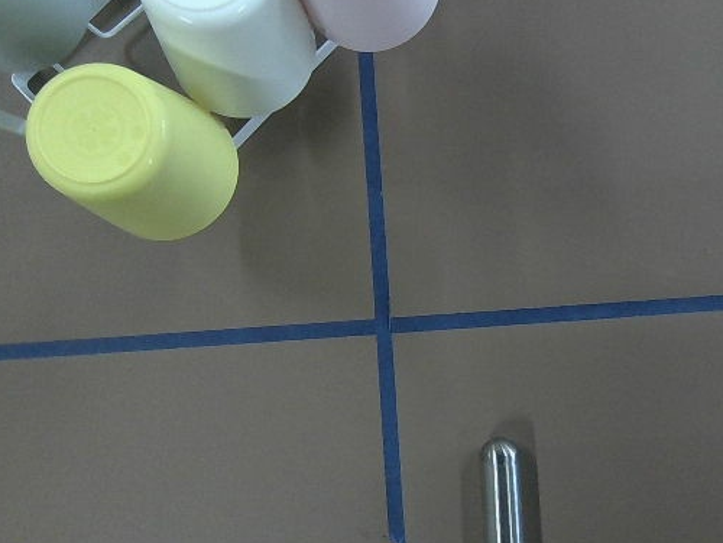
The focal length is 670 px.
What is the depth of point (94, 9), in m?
0.423
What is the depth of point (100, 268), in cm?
42.4
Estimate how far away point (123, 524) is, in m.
0.417
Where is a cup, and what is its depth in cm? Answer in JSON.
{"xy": [117, 142], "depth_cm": 26.9}
